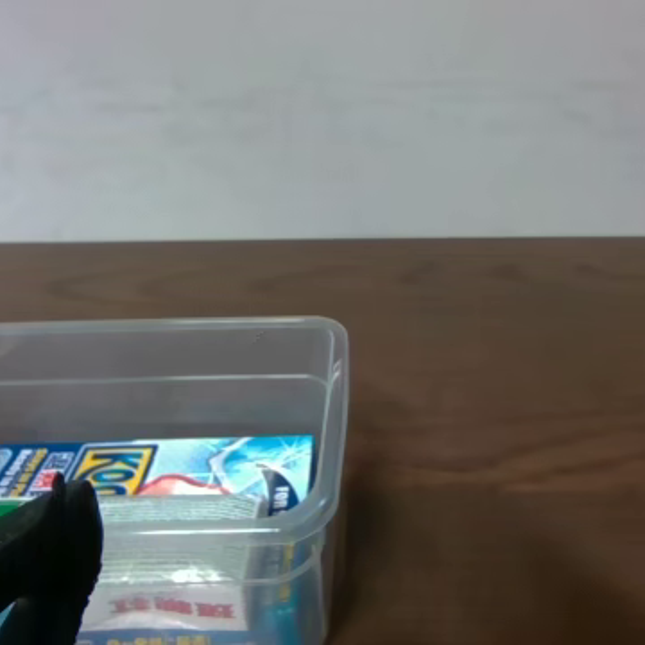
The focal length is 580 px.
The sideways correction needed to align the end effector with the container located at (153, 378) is 12.1 cm left.
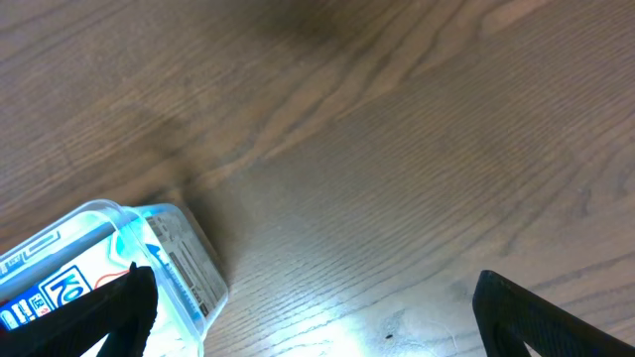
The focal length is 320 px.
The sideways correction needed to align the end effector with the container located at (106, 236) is 18.5 cm left.
